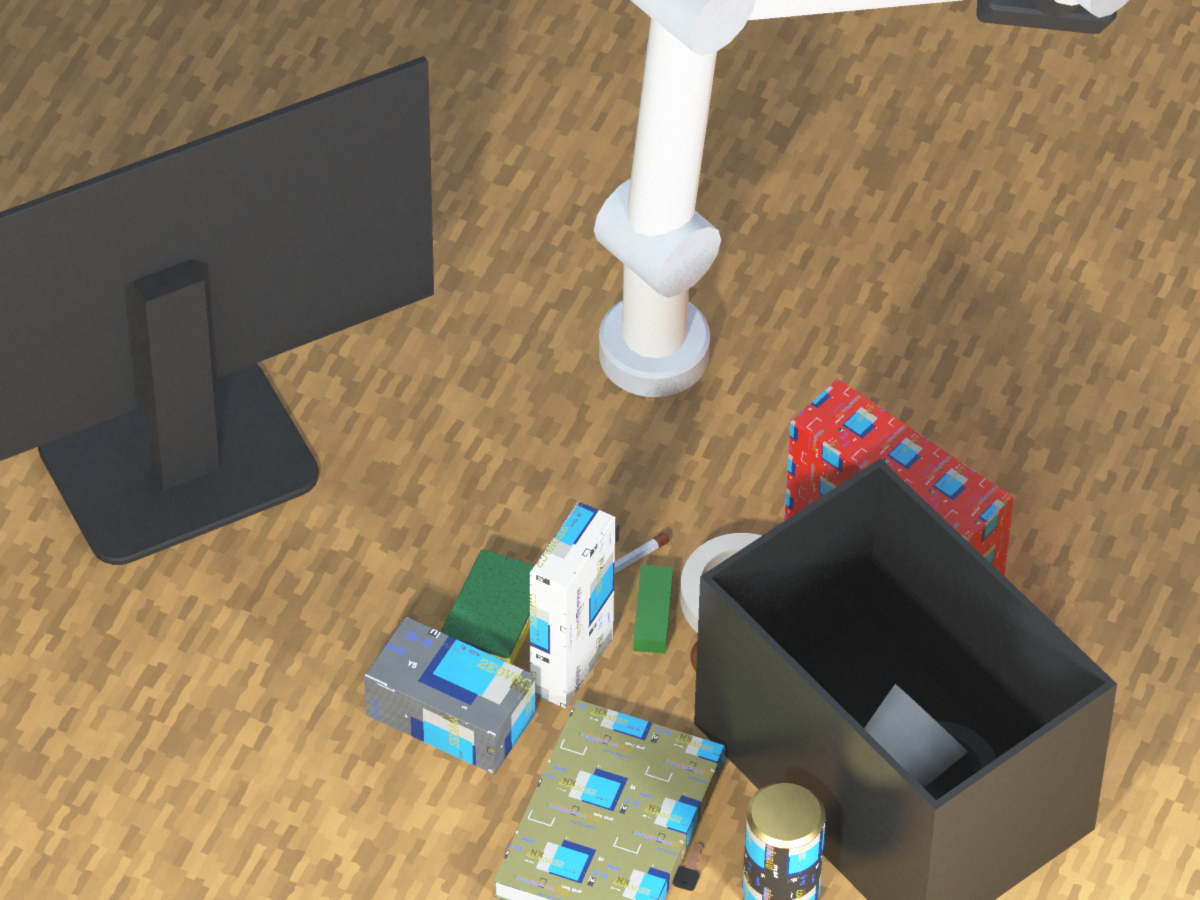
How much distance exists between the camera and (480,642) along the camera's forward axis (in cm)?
457.9

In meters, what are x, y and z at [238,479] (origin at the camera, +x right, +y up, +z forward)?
(-0.326, -0.027, 4.706)

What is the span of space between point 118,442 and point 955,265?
0.799 metres

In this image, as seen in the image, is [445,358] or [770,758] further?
[445,358]

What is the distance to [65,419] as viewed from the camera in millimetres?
4597

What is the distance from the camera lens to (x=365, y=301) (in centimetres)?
467.5

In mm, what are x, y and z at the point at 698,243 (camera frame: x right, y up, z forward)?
(88, 183, 4642)

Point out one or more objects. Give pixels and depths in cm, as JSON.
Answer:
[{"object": "can", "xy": [783, 843], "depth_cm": 434.4}]

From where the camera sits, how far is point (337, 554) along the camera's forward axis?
15.318ft

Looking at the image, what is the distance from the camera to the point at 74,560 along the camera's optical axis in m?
4.662

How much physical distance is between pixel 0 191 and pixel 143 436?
0.333m

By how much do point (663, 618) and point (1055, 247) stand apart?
57.7cm

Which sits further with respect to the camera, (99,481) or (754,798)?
(99,481)

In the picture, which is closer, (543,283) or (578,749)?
(578,749)

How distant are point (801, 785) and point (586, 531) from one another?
0.952 ft

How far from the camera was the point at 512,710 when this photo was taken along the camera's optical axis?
4.498 metres

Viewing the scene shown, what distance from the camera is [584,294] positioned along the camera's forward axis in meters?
4.853

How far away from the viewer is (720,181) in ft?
16.198
